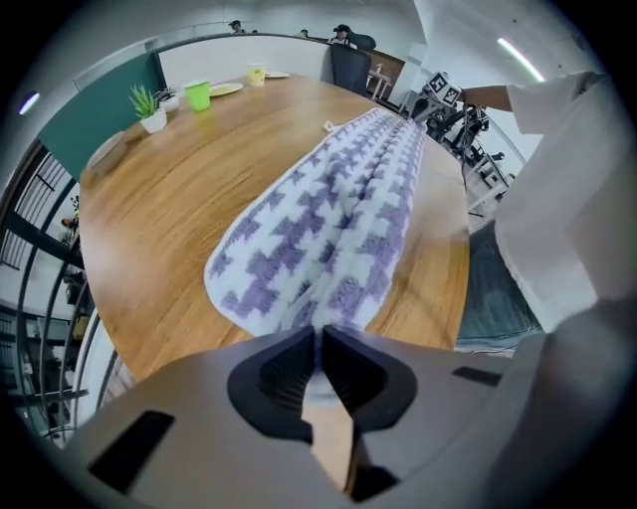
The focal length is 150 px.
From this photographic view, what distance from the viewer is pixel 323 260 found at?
150mm

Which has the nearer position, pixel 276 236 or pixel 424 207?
pixel 276 236

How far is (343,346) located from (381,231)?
117mm

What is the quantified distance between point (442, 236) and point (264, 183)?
313mm

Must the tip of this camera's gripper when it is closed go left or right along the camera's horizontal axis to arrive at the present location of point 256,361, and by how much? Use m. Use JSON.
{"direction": "left", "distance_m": 0.038}

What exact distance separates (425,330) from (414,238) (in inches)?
5.29

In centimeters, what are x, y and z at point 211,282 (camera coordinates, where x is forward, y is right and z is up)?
(12.4, -10.1, -2.8)

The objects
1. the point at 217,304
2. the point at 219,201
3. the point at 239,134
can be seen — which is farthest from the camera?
the point at 239,134

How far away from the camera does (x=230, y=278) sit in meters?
0.128

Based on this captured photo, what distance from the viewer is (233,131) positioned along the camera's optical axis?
8.44 inches

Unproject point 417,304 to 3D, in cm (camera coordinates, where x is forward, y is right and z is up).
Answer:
(16.9, 13.0, -6.7)

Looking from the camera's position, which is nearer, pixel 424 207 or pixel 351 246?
pixel 351 246

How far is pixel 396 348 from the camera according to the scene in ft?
0.227

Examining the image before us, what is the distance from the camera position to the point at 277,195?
16.7 cm

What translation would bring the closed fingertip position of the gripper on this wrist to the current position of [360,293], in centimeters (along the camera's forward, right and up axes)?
(1.7, 3.0, 1.8)

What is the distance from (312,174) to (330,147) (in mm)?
81

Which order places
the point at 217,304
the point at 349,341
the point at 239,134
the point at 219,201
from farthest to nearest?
the point at 239,134 > the point at 219,201 > the point at 217,304 > the point at 349,341

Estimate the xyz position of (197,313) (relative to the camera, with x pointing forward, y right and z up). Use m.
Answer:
(0.118, -0.118, -0.059)

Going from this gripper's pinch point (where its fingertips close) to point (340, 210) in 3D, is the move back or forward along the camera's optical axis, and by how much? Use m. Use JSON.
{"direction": "forward", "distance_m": 0.064}

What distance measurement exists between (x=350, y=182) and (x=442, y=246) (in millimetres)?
197

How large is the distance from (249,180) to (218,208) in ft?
0.186

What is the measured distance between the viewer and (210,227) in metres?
0.148

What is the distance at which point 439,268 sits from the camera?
0.200m

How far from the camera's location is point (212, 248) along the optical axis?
141mm

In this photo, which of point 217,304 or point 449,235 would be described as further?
point 449,235

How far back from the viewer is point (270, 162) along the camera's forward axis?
19.9cm

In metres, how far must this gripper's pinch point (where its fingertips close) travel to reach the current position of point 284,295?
0.046
